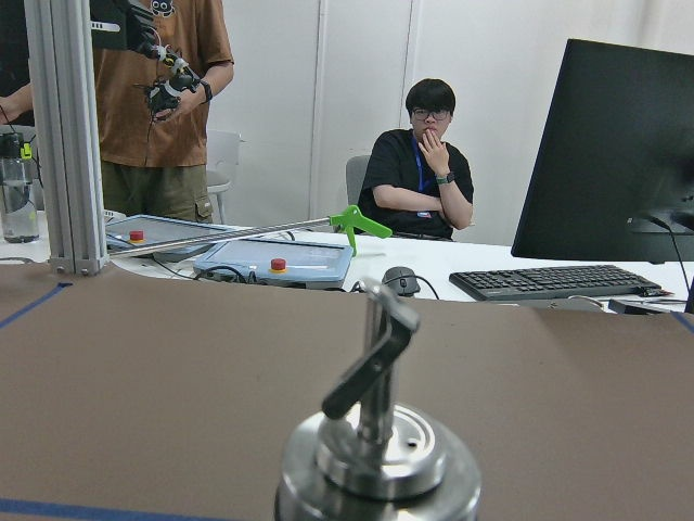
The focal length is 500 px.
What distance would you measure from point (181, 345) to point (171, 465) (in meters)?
0.178

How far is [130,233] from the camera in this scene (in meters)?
1.056

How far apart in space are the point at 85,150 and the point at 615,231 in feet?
2.519

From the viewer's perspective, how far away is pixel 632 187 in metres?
0.761

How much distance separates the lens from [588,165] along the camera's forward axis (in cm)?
73.1

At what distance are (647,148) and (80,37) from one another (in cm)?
77.4

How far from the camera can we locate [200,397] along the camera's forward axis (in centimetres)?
42.9

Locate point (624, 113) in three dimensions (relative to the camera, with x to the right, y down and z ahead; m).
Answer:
(0.391, -0.206, 0.711)

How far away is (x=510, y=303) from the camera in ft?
3.150

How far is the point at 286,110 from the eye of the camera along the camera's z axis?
8.120ft

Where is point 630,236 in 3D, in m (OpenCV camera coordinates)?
(0.450, -0.036, 0.798)

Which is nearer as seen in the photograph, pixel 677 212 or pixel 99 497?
pixel 99 497

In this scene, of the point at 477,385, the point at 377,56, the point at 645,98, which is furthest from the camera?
the point at 377,56

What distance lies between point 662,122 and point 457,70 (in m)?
1.804

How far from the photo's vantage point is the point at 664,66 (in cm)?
69.9

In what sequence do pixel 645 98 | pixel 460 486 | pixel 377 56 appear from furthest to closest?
1. pixel 377 56
2. pixel 645 98
3. pixel 460 486

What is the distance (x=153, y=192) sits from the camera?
65.10 inches

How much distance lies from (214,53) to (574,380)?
1538 mm

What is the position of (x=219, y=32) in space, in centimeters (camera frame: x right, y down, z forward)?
(-41.8, -73.6, 162.8)

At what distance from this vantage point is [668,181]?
0.771 meters

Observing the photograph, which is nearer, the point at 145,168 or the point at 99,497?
the point at 99,497

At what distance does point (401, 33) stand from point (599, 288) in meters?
1.745

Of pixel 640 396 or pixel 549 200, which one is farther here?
pixel 549 200
